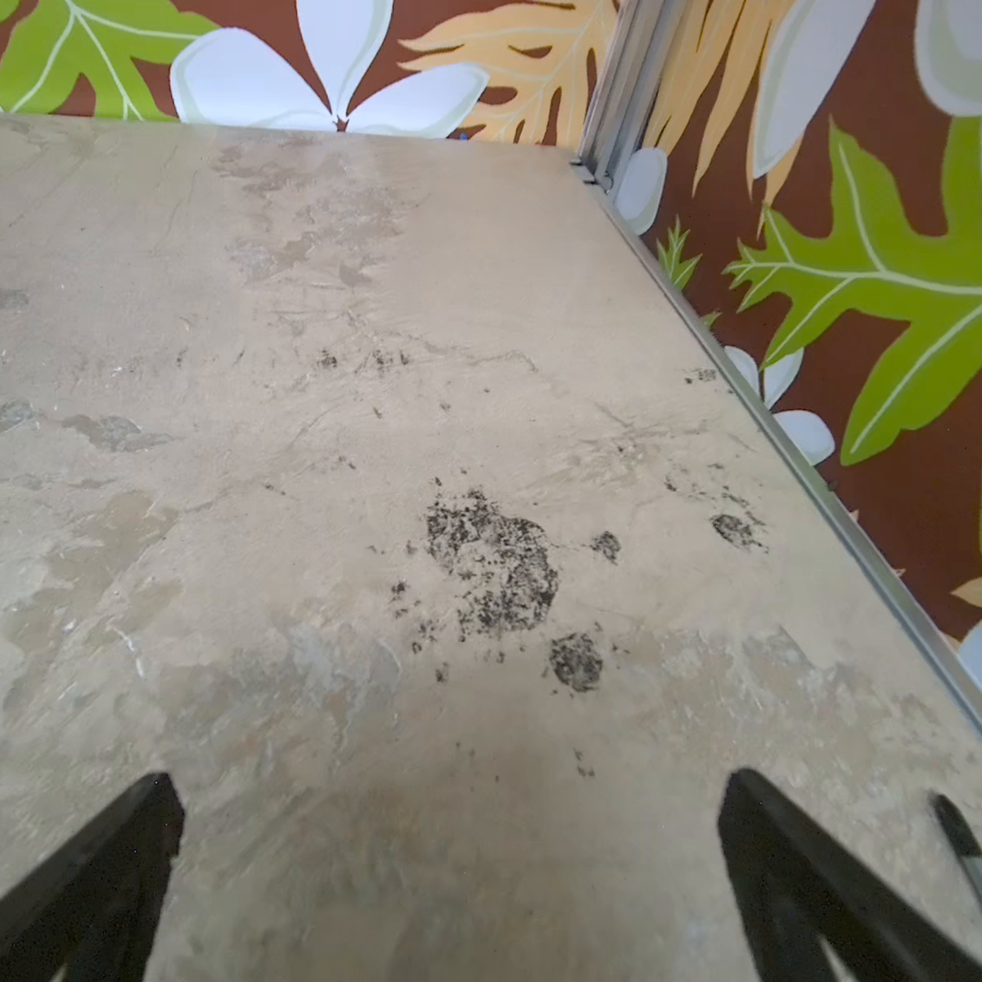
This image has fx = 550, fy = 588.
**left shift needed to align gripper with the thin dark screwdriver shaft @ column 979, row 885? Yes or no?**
No.

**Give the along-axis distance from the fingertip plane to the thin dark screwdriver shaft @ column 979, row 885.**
I'd say 3.6 cm.

